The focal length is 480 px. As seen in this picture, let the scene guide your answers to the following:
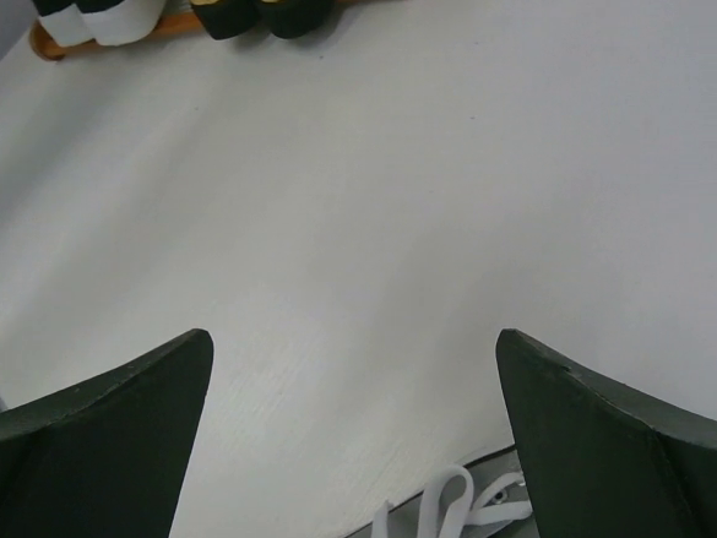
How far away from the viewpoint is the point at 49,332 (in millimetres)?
469

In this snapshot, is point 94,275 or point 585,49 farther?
point 94,275

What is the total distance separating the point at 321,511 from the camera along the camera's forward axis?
0.32 m

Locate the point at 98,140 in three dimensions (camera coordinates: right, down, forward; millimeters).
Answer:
(-298, -147, 552)

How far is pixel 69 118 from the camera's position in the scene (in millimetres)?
588

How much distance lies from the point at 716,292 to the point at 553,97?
18.6cm

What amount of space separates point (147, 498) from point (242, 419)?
0.27 metres

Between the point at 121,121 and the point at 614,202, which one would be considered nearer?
the point at 614,202

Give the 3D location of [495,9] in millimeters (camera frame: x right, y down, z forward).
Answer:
(123, -233, 429)

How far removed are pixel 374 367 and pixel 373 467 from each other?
0.07 meters

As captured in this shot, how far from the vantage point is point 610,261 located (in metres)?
0.32

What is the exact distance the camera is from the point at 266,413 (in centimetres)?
36.2

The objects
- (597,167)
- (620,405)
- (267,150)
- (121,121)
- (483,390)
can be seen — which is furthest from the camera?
(121,121)

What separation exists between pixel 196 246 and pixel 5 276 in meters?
0.25

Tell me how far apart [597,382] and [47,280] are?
1.790ft

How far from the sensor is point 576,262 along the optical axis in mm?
326

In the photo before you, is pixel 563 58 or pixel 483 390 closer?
pixel 483 390

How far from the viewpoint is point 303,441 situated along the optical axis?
1.130 ft

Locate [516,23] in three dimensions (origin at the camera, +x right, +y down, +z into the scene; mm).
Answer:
(138, -213, 416)

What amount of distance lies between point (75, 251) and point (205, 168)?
0.17 m

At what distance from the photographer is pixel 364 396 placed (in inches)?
13.46

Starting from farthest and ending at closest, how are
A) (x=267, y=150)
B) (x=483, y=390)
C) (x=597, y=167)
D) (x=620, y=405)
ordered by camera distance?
(x=267, y=150), (x=597, y=167), (x=483, y=390), (x=620, y=405)

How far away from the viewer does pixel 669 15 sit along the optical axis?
0.37 m
